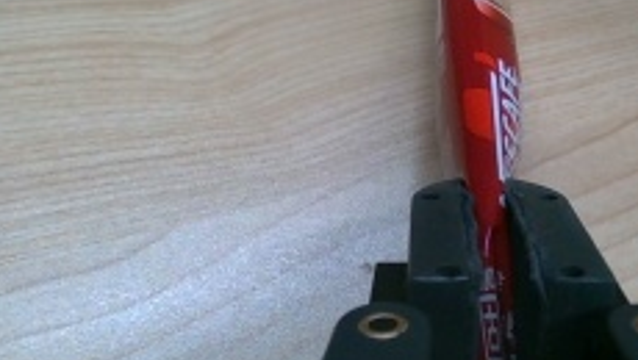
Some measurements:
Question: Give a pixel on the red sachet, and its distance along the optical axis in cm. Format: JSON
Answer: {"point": [484, 117], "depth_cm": 10.5}

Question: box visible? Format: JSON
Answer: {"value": false}

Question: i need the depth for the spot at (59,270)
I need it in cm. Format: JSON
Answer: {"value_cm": 12.5}

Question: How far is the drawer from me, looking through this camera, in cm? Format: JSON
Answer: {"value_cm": null}

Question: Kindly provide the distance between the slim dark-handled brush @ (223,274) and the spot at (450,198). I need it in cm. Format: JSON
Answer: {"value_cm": null}

